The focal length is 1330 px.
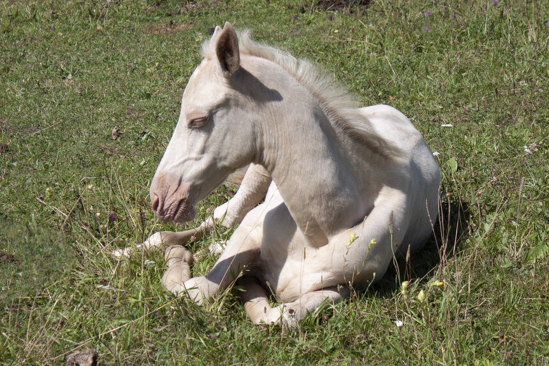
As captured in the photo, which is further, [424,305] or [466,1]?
[466,1]

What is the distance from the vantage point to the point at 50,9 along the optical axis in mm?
16198

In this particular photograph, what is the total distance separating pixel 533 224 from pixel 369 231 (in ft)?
6.12

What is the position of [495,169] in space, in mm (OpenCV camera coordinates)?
(1576, -98, 9506)

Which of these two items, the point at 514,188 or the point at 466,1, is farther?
the point at 466,1

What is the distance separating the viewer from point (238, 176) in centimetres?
908

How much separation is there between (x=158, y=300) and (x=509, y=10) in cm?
835

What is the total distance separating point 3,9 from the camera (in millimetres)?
16139

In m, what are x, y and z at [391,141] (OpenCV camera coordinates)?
(0.64, -0.23, 7.25)

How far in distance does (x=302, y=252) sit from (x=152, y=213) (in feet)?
6.27

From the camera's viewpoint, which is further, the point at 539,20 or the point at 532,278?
the point at 539,20

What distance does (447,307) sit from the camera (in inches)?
256

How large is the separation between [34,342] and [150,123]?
5.69 metres

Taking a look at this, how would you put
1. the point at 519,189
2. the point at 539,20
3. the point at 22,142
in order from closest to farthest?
the point at 519,189 < the point at 22,142 < the point at 539,20

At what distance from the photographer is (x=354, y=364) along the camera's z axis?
615cm

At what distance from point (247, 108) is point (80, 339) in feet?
4.51

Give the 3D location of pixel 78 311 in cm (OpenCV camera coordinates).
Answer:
(-100, 65, 673)

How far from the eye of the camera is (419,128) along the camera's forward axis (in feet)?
35.9

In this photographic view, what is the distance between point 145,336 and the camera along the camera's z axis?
6.35 m

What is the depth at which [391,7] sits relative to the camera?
49.7ft

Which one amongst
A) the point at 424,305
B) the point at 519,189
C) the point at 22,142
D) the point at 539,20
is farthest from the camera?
the point at 539,20

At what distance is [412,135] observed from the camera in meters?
8.03

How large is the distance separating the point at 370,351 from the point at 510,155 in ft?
13.2
